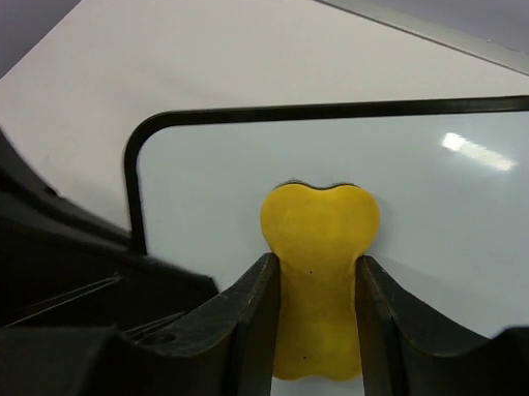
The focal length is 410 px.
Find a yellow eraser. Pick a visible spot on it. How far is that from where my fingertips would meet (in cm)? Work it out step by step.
Where the fingertips would meet: at (310, 257), depth ≈ 14.9 cm
Yellow eraser: at (317, 229), depth ≈ 13.6 cm
Ahead = object depth − fingertip depth = 13.6 − 14.9 = -1.3 cm
Right of the fingertips ≈ 0.2 cm
Down from the fingertips ≈ -1.1 cm
Distance = √(ahead² + right² + down²) = √((-1.3)² + 0.2² + (-1.1)²) = 1.7 cm
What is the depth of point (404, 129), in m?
0.141
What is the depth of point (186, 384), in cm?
4.9
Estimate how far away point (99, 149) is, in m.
0.319
